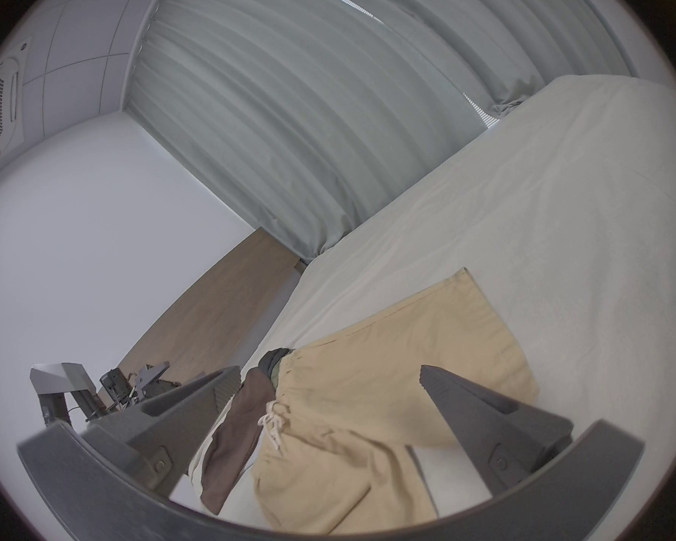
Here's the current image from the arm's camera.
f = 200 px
closest to cam between the surface at [426, 417] and the surface at [457, 270]? Answer: surface at [426, 417]
Which of the surface at [313, 241] and the surface at [337, 191] is the camera farther from? Answer: surface at [313, 241]
Q: distance between the surface at [368, 259] and the surface at [484, 139] (centimetres)? Number only. Answer: 72.3
Depth of the surface at [484, 139] from the viewer (centimetres)? Number only. Answer: 61.4
What depth does the camera see the surface at [368, 259] at (centimetres)? Number only. Answer: 68.6
Say the depth of the surface at [411, 308]. Use centimetres. Number only. Answer: 33.6
I'm wondering how far the surface at [313, 241] is from the surface at [411, 308]. Use centimetres. Number only. Answer: 112.1
